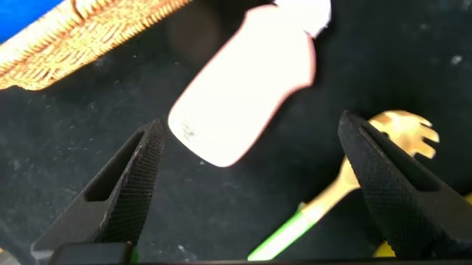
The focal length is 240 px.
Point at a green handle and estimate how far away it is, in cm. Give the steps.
Pixel: (299, 224)
Edge pixels: (274, 233), (286, 247)
Apparent size = sqrt((286 - 274)**2 + (247 - 233)**2) = 18 px
True size ~ 1.4 cm
Depth = focal length * true size / apparent size = 240 * 1.4 / 18 = 18.7 cm
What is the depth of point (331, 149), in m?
0.163
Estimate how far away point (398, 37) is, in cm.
13.3
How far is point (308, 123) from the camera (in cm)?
16.0
